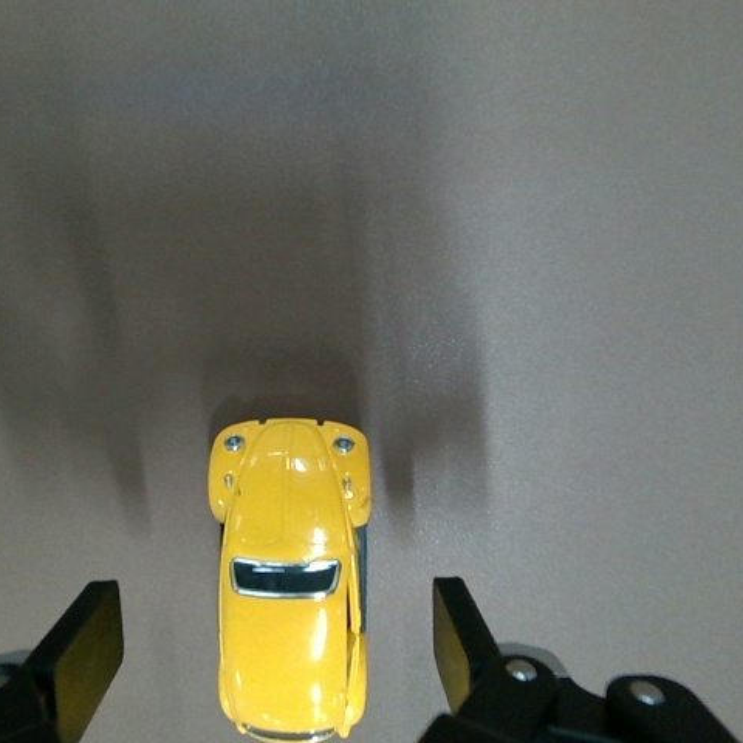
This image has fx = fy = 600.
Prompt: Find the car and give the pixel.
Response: column 287, row 588

